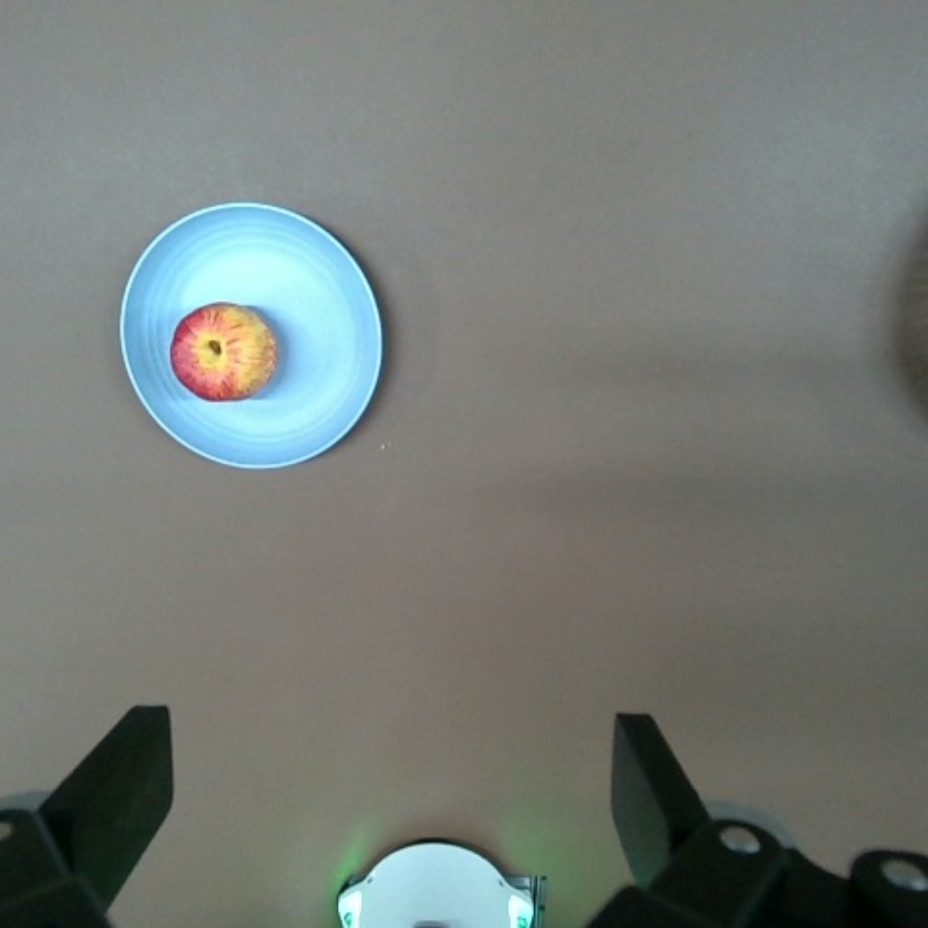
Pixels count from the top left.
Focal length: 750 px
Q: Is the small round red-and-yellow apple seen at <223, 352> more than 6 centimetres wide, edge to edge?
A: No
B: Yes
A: B
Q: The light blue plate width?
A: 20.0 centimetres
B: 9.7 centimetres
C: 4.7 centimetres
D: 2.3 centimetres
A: A
